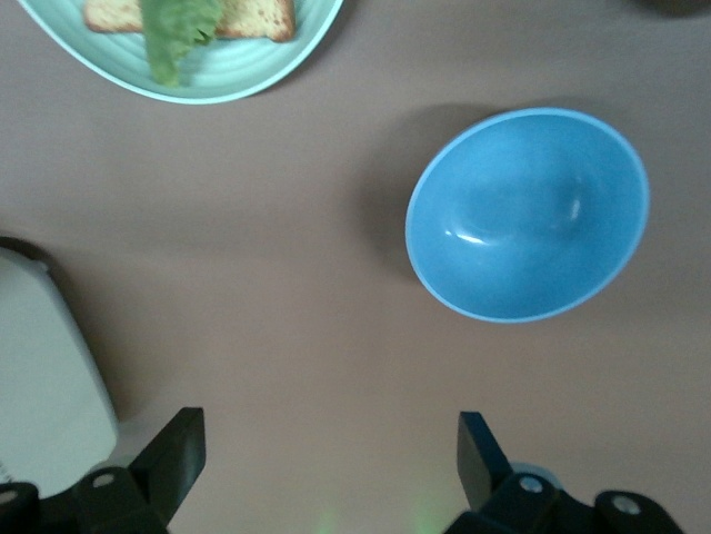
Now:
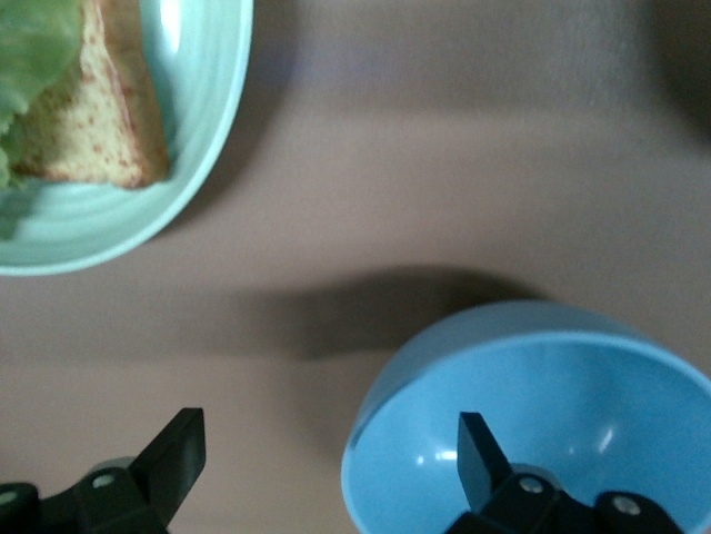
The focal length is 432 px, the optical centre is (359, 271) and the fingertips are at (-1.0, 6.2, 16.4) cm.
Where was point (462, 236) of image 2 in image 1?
[480, 79]
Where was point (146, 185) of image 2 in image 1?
[286, 39]
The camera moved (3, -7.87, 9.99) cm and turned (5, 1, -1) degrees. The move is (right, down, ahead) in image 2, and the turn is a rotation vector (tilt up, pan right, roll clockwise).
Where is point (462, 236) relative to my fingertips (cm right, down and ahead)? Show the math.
In image 1: (480, 79)
Lens distortion: small
Corrected for the turn = (480, 79) rotated by (-5, -1, 1) degrees = (471, 125)
Parallax in y = 125 - 236 = -111 px
Pixels from centre = 125 - 271 = -146 px
Depth = (focal length * move down - pixels from centre * move ahead) / parallax = (432 * (-7.87) - (-146) * 9.99) / (-111) = (-3399.84 - (-1458.54)) / (-111) = -1941.3 / (-111) = 17.5 cm
Right of the camera = (x - centre x) * depth / focal length = (462 - 359) * 17.5 / 432 = 4.2 cm
Down from the camera = (y - centre y) * depth / focal length = (236 - 271) * 17.5 / 432 = -1.4 cm
From the fingertips = (right, down, depth) - fingertips = (4.2, -1.4, 17.5) - (-1.0, 6.2, 16.4) = (5.2, -7.6, 1.1) cm
Would closing now pinch that exact spot? no
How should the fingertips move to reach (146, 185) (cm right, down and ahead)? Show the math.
In image 1: (286, 39)
Lens distortion: small
Corrected for the turn = (286, 39) rotated by (-5, -1, 1) degrees = (285, 84)
Parallax in x = 285 - 146 = 139 px
Pixels from centre = 285 - 359 = -74 px
Depth = (focal length * move right - pixels from centre * move ahead) / parallax = (432 * 3 - (-74) * 9.99) / 139 = (1296 - (-739.26)) / 139 = 2035.26 / 139 = 14.6 cm
Right of the camera = (x - centre x) * depth / focal length = (146 - 359) * 14.6 / 432 = -7.2 cm
Down from the camera = (y - centre y) * depth / focal length = (185 - 271) * 14.6 / 432 = -2.9 cm
From the fingertips = (right, down, depth) - fingertips = (-7.2, -2.9, 14.6) - (-1.0, 6.2, 16.4) = (-6.2, -9.1, -1.8) cm
Would closing now pinch that exact spot? no
